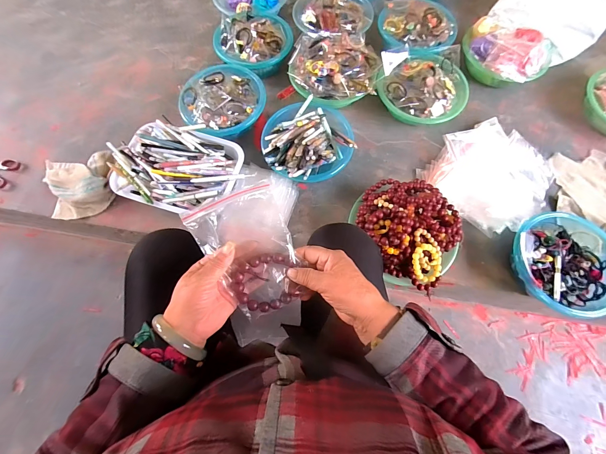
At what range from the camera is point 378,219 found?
595mm

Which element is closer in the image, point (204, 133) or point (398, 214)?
point (398, 214)

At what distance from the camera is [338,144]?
0.725m

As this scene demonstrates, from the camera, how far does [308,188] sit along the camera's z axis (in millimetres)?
743

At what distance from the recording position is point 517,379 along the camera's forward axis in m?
0.779

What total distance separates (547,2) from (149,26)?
1270 mm

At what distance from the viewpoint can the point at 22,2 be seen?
914mm

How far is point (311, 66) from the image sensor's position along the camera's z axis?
0.756 meters

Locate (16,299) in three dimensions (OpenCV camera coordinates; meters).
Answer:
(-0.859, 0.216, 0.863)

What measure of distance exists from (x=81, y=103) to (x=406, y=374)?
1064 mm

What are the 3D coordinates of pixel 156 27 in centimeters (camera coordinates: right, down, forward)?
(-48.7, -66.4, 95.8)

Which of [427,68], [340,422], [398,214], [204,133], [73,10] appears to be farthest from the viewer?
[73,10]

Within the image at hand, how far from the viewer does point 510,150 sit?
29.46 inches

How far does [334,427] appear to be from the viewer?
20.9cm

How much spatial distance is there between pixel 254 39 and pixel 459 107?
588mm

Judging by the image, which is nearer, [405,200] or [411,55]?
[405,200]

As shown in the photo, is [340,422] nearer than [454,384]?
Yes

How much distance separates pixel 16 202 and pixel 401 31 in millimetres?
1128

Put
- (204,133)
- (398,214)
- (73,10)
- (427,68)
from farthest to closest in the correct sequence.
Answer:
(73,10) > (427,68) > (204,133) > (398,214)

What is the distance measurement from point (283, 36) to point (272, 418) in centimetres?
93.5

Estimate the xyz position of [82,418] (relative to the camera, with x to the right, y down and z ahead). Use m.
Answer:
(-0.218, 0.190, 0.285)

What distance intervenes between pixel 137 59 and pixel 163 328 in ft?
3.021

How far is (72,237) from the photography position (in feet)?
2.801
